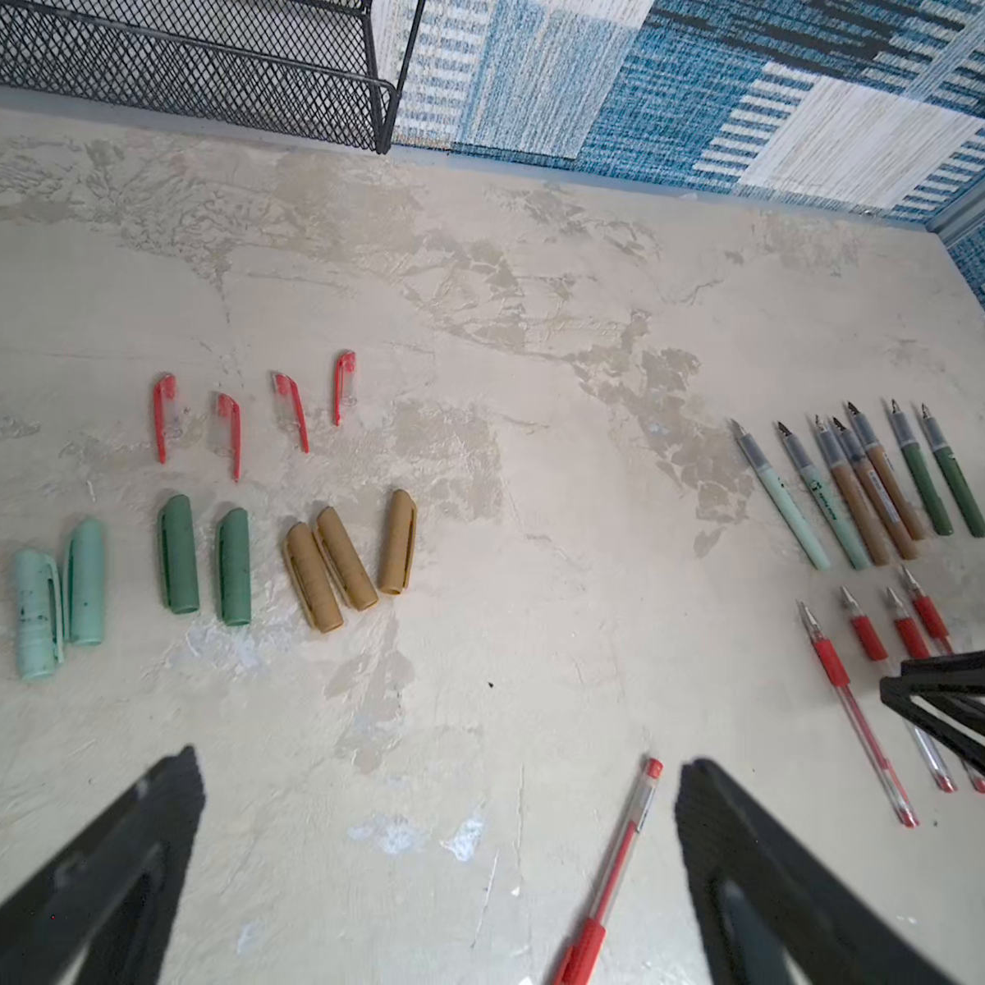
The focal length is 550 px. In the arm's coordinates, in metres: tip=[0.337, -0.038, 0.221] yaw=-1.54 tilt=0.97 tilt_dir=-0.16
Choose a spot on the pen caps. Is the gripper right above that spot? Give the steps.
Pen caps: at (234, 568)
Going straight down, the gripper lands at: (319, 788)
Gap right in the picture ≈ -0.054 m
Gap up in the picture ≈ 0.096 m
Picture right, in the arm's axes = (cos(yaw), sin(yaw)) = (cos(-1.54), sin(-1.54)) = (0.031, -1.000)
Picture up, in the arm's axes = (-sin(yaw), cos(yaw)) = (1.000, 0.031)
Move = gap right × picture right + gap up × picture up = -0.054 × (0.031, -1.000) + 0.096 × (1.000, 0.031) = (0.094, 0.057) m
Target = tip + move = (0.337, -0.038) + (0.094, 0.057) = (0.431, 0.019) m
Distance to move = √(0.094² + 0.057²) = 0.110 m
Lined up (within 0.02 m)? 0.110 ≥ 0.02, so no
